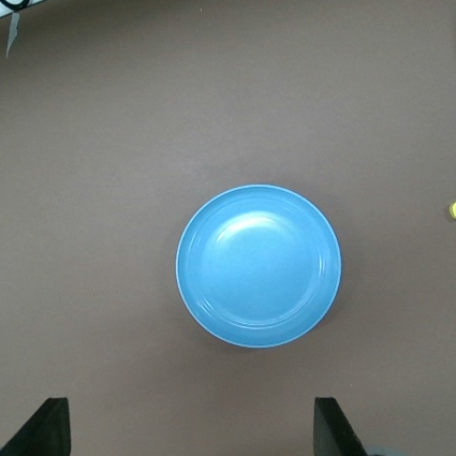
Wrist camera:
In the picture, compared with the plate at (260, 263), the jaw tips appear lower.
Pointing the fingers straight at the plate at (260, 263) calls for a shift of 6 centimetres to the right and 1 centimetre up.
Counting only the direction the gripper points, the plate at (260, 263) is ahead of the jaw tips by 36 centimetres.
